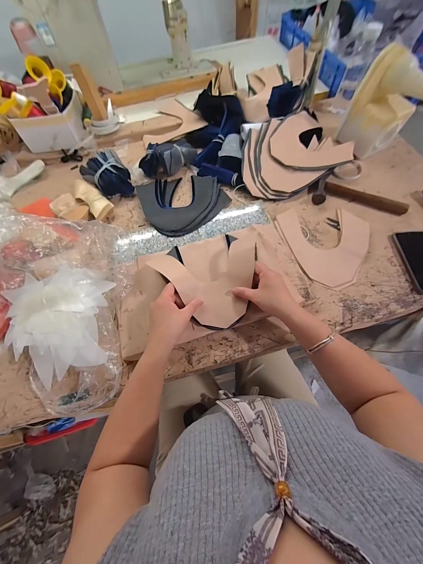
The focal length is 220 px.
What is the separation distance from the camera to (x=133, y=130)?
2.377 feet

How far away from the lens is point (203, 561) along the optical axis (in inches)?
6.33

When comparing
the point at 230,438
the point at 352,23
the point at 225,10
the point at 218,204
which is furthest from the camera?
the point at 225,10

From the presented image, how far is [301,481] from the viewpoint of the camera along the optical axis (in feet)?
0.662

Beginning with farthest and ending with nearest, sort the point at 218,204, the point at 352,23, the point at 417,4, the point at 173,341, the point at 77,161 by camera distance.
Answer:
1. the point at 352,23
2. the point at 417,4
3. the point at 77,161
4. the point at 218,204
5. the point at 173,341

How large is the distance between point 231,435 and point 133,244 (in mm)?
442

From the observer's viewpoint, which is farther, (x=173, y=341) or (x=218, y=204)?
(x=218, y=204)

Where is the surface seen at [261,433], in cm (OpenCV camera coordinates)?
(5.7, 17.3, 24.8)

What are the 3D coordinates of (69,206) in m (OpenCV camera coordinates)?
(-0.380, -0.202, 0.586)

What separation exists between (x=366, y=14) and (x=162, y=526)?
68.43 inches

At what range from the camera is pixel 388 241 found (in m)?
0.517

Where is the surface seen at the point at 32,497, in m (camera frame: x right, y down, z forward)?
(-0.729, 0.877, 0.890)

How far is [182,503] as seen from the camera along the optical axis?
0.200 meters

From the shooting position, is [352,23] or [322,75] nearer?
[322,75]

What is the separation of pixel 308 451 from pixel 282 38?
151.4cm

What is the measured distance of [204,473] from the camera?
220mm

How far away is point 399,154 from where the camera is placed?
0.649m

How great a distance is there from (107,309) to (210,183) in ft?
1.370

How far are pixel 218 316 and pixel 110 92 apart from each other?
0.905m

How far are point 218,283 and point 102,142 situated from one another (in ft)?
2.116

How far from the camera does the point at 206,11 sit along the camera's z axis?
163.6 centimetres

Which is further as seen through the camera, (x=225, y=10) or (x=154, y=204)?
(x=225, y=10)

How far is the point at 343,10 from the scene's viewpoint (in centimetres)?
97.6
